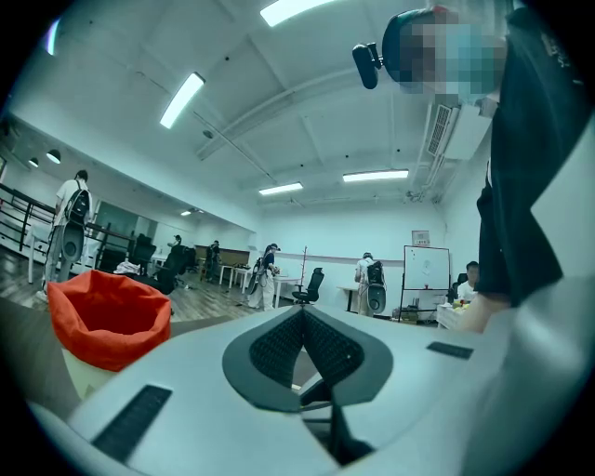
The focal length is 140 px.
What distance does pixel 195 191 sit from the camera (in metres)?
3.004

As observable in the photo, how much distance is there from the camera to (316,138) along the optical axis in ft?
7.854

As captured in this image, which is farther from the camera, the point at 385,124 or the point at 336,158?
the point at 336,158

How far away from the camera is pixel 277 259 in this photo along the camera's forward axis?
14.827ft

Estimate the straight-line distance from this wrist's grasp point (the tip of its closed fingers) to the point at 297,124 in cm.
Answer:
294.4

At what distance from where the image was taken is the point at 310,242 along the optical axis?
4.141m

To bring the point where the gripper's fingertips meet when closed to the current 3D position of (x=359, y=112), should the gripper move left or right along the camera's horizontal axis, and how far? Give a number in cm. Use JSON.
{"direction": "right", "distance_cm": 96.8}

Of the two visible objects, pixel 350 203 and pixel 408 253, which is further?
pixel 350 203

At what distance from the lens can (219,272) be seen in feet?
15.780

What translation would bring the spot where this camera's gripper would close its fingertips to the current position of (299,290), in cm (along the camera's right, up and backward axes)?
(0.2, -136.6, -342.2)

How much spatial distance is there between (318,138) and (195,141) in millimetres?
2894

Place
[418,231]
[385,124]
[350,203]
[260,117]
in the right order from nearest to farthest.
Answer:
[385,124]
[260,117]
[418,231]
[350,203]

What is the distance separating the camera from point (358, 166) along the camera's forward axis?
282.0 centimetres

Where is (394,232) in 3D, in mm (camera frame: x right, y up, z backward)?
(2432, 88, -3196)

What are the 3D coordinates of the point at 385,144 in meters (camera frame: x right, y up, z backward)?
(1.652, 1.771, -2.173)

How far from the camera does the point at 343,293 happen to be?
3463 millimetres

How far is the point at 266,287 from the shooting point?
275.9cm

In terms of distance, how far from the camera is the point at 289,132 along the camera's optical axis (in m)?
2.363

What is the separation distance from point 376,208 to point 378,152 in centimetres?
153.7

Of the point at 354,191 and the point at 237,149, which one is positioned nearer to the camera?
the point at 237,149

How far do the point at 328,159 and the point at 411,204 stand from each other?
247.7 cm

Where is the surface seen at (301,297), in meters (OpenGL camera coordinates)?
(0.054, -1.475, -3.246)

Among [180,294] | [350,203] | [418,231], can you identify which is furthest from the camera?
[350,203]

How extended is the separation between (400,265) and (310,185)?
312.2cm

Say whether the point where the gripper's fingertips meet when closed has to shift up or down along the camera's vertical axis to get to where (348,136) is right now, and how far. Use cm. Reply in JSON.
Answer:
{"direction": "up", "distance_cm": 193.1}

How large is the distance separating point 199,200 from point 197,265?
11.200ft

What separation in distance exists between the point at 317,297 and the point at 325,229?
1911mm
